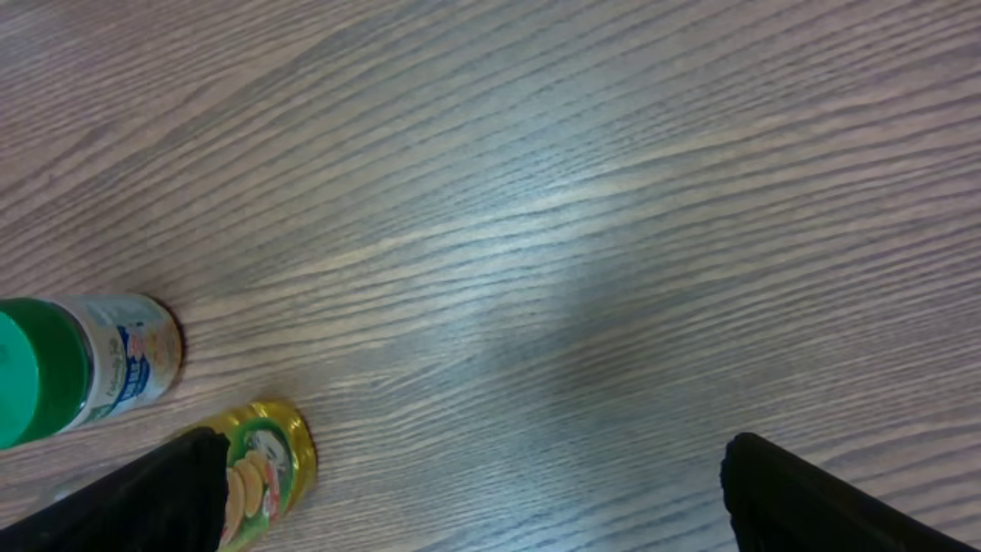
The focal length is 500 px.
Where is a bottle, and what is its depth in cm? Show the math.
Position in the image: (89, 345)
Edge pixels: (88, 296), (91, 420)
Span in pixels = √((91 − 88)² + (420 − 296)²) = 124 px
Actual span ≈ 6.0 cm
Depth = focal length × actual span ÷ span in pixels = 500 × 6.0 ÷ 124 = 24.2 cm
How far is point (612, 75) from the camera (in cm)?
25.4
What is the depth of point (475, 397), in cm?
26.6
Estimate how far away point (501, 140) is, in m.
0.262
